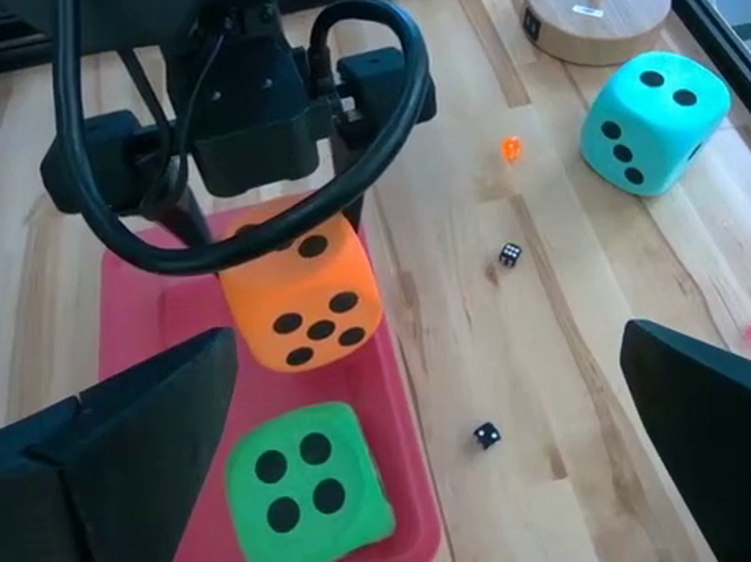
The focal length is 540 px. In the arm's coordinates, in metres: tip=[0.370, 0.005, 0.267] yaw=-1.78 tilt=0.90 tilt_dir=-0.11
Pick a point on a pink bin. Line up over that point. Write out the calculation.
Pink bin: pixel (158, 308)
Going straight down, the gripper lands at: (458, 508)
Gap right in the image ≈ -0.228 m
Gap up in the image ≈ 0.147 m
Image right, in the arm's axes = (cos(yaw), sin(yaw)) = (cos(-1.78), sin(-1.78)) = (-0.208, -0.978)
Image up, in the arm's axes = (-sin(yaw), cos(yaw)) = (0.978, -0.208)
Move = gap right × image right + gap up × image up = -0.228 × (-0.208, -0.978) + 0.147 × (0.978, -0.208) = (0.191, 0.192) m
Target = tip + move = (0.370, 0.005) + (0.191, 0.192) = (0.561, 0.197) m
Length of the move = √(0.191² + 0.192²) = 0.271 m
Lined up before moving (within 0.02 m)? 0.271 ≥ 0.02, so no
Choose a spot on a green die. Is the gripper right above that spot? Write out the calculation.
Green die: pixel (313, 511)
Going straight down, the gripper lands at: (458, 508)
Gap right in the image ≈ -0.075 m
Gap up in the image ≈ -0.009 m
Image right, in the arm's axes = (cos(yaw), sin(yaw)) = (cos(-1.78), sin(-1.78)) = (-0.208, -0.978)
Image up, in the arm's axes = (-sin(yaw), cos(yaw)) = (0.978, -0.208)
Move = gap right × image right + gap up × image up = -0.075 × (-0.208, -0.978) + (-0.009) × (0.978, -0.208) = (0.007, 0.075) m
Target = tip + move = (0.370, 0.005) + (0.007, 0.075) = (0.377, 0.080) m
Length of the move = √(0.007² + 0.075²) = 0.075 m
Lined up (within 0.02 m)? 0.075 ≥ 0.02, so no
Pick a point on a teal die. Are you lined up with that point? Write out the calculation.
Teal die: pixel (663, 102)
Going straight down, the gripper lands at: (458, 508)
Gap right in the image ≈ 0.168 m
Gap up in the image ≈ 0.264 m
Image right, in the arm's axes = (cos(yaw), sin(yaw)) = (cos(-1.78), sin(-1.78)) = (-0.208, -0.978)
Image up, in the arm's axes = (-sin(yaw), cos(yaw)) = (0.978, -0.208)
Move = gap right × image right + gap up × image up = 0.168 × (-0.208, -0.978) + 0.264 × (0.978, -0.208) = (0.223, -0.219) m
Target = tip + move = (0.370, 0.005) + (0.223, -0.219) = (0.593, -0.214) m
Length of the move = √(0.223² + (-0.219)²) = 0.313 m
Lined up (within 0.02 m)? 0.313 ≥ 0.02, so no
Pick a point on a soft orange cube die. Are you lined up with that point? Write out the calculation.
Soft orange cube die: pixel (308, 268)
Going straight down, the gripper lands at: (458, 508)
Gap right in the image ≈ -0.057 m
Gap up in the image ≈ 0.077 m
Image right, in the arm's axes = (cos(yaw), sin(yaw)) = (cos(-1.78), sin(-1.78)) = (-0.208, -0.978)
Image up, in the arm's axes = (-sin(yaw), cos(yaw)) = (0.978, -0.208)
Move = gap right × image right + gap up × image up = -0.057 × (-0.208, -0.978) + 0.077 × (0.978, -0.208) = (0.087, 0.040) m
Target = tip + move = (0.370, 0.005) + (0.087, 0.040) = (0.457, 0.045) m
Length of the move = √(0.087² + 0.040²) = 0.096 m
Lined up (within 0.02 m)? 0.096 ≥ 0.02, so no
